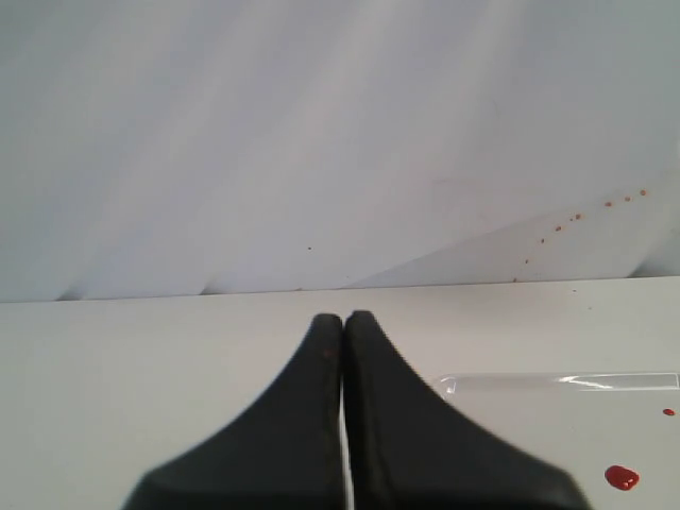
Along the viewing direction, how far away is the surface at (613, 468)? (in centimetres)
40.1 centimetres.

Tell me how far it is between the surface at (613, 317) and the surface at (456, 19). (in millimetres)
399 millimetres.

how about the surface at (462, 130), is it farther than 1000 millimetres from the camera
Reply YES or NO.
NO.

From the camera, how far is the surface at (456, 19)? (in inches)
23.3 inches.

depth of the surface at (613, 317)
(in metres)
0.639 metres.

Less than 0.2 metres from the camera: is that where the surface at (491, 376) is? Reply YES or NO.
NO.

